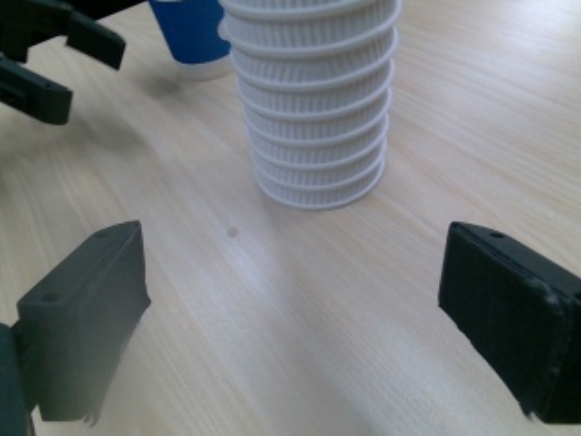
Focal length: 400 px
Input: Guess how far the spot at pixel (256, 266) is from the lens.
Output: 19.8 centimeters, roughly.
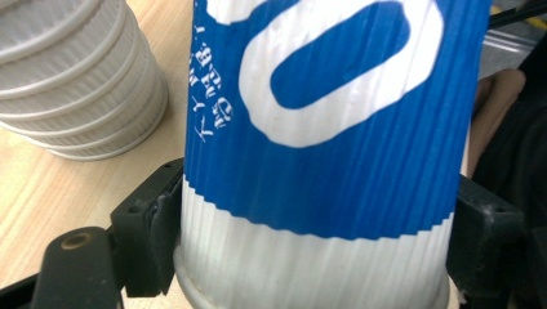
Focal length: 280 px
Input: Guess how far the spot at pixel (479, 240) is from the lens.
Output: 6.0 centimeters, roughly.
